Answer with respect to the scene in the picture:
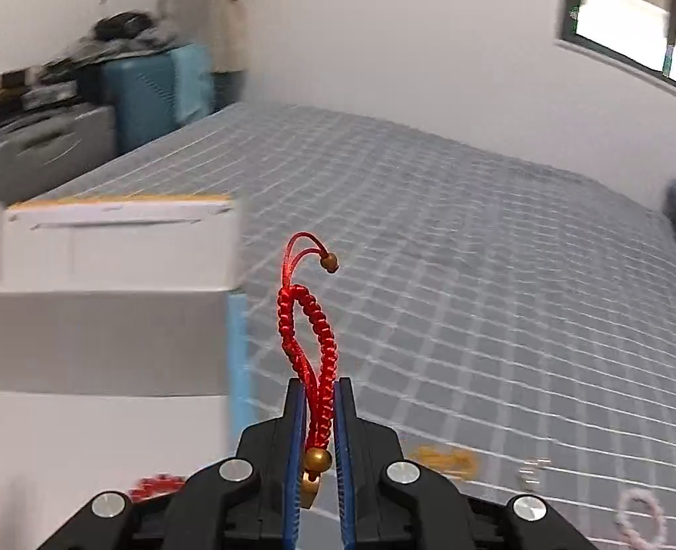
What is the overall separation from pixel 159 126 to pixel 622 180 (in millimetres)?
1369

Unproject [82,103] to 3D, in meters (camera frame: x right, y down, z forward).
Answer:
(-0.676, -0.467, 0.866)

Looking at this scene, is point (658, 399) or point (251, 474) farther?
point (658, 399)

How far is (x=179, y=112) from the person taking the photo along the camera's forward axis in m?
1.091

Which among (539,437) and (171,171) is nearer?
(539,437)

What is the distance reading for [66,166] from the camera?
0.796 meters

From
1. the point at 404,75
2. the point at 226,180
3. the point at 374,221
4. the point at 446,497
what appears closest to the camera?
the point at 446,497

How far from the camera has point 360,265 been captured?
609 millimetres

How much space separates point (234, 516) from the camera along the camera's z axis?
0.062m

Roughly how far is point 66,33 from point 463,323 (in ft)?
4.090

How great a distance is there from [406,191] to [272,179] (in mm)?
294

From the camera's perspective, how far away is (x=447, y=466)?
31.8cm

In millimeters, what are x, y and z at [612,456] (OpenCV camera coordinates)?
(297, 189, 333)

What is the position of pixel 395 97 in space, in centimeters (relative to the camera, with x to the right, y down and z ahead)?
(17.6, -53.5, 114.4)

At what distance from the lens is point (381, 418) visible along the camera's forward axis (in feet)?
1.190

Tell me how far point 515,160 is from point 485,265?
57.8 cm

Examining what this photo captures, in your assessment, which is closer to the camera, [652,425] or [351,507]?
[351,507]

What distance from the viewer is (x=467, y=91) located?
105.8 centimetres

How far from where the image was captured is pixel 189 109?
1.120 metres

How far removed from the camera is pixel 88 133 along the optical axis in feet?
2.724

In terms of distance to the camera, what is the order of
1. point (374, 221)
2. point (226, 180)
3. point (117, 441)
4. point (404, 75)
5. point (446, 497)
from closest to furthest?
point (446, 497)
point (117, 441)
point (374, 221)
point (226, 180)
point (404, 75)

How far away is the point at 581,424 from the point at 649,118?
1.014 m

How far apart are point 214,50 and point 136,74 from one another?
0.306 meters
